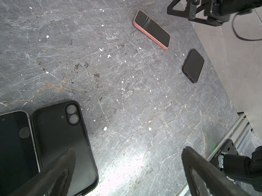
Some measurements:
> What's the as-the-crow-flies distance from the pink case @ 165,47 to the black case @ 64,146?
Just about 39.3 cm.
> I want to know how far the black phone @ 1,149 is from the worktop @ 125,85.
The distance is about 23.5 cm.
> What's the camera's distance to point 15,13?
That's 21.0 cm.
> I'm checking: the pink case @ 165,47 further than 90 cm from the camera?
No
